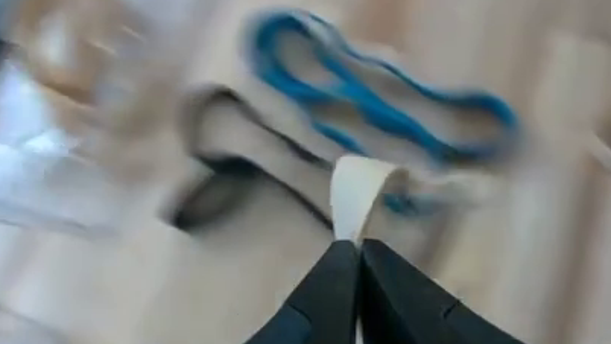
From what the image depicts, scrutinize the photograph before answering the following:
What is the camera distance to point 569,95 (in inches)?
10.78

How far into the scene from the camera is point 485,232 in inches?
10.17

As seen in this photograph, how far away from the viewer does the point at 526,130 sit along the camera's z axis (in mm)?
272

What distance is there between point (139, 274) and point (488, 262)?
0.639ft

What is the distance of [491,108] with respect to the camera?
0.273 meters

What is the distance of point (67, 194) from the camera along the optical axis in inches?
12.25

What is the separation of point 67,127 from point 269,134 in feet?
0.446

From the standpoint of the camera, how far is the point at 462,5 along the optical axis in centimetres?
30.5

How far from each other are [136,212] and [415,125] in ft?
0.568

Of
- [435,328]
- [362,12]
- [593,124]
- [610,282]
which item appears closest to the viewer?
[435,328]

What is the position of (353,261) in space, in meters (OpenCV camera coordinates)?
(0.009, 0.017, 0.092)

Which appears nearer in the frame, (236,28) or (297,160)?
(297,160)

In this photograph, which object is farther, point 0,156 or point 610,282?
point 0,156

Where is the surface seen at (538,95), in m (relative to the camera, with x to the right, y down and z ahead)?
(0.133, -0.044, 0.277)

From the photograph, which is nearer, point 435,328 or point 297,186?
point 435,328

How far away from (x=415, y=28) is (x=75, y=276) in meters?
0.255

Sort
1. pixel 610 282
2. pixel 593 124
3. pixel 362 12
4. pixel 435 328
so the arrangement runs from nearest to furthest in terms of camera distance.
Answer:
pixel 435 328, pixel 610 282, pixel 593 124, pixel 362 12

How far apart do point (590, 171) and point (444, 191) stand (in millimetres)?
77

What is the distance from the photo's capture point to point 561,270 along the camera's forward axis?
24.5 centimetres

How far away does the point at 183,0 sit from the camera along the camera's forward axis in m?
0.346

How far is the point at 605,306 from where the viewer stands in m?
0.236

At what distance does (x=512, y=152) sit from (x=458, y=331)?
0.227m

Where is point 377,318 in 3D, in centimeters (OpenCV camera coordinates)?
(1.2, 2.5, 8.3)
